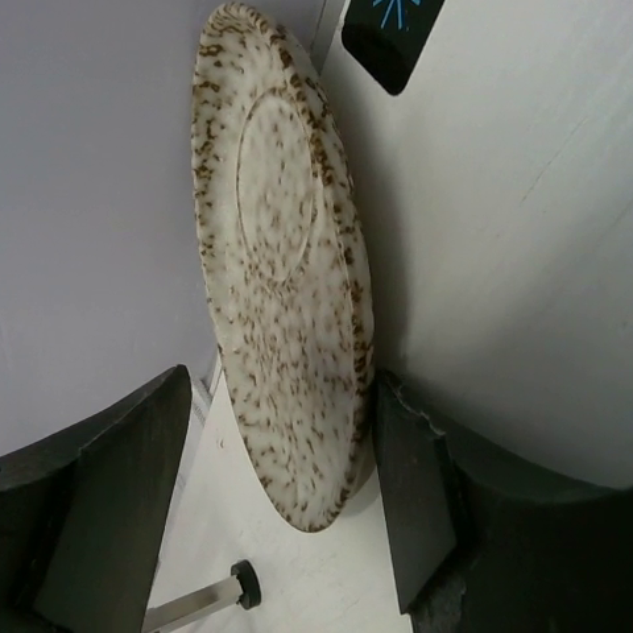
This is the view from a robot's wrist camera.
### To get the speckled plate seen at x=282, y=251 onto the black tag seen at x=385, y=32, is the required image direction down or up?
up

### Compared with the black tag seen at x=385, y=32, which side is the speckled plate seen at x=282, y=251 on in the image, left or right?
left

### Would a 2cm advance of the gripper leave its fingertips short of the spot where they're even with the speckled plate seen at x=282, y=251? Reply YES or NO.
YES

